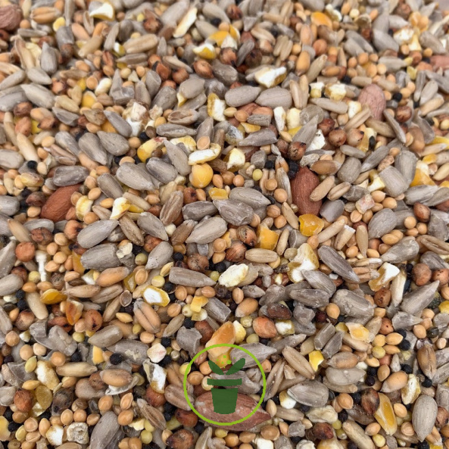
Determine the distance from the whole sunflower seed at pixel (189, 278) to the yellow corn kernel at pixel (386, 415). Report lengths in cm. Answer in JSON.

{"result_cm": 6}

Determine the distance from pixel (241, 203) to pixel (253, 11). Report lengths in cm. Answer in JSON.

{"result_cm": 7}

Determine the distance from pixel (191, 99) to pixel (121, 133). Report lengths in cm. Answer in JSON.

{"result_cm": 2}

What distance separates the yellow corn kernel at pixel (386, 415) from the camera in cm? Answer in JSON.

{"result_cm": 15}

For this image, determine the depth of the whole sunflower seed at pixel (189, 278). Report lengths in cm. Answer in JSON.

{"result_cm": 15}

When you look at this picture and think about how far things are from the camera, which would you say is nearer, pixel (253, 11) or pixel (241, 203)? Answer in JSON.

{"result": "pixel (241, 203)"}

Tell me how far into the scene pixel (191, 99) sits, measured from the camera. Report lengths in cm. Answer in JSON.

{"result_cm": 17}

